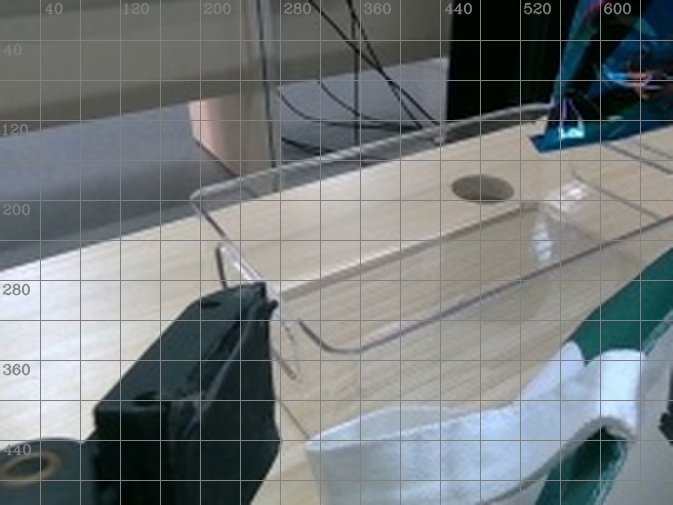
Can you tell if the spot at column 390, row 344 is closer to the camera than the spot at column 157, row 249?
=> yes
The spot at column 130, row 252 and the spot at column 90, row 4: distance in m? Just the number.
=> 1.093
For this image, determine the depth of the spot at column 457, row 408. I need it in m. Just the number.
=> 0.312
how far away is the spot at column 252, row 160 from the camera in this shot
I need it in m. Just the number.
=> 1.846
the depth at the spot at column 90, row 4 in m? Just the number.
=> 1.370
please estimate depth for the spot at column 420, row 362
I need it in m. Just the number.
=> 0.342
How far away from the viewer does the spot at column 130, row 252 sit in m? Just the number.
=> 0.446
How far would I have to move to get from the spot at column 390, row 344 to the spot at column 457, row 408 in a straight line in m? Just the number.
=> 0.083
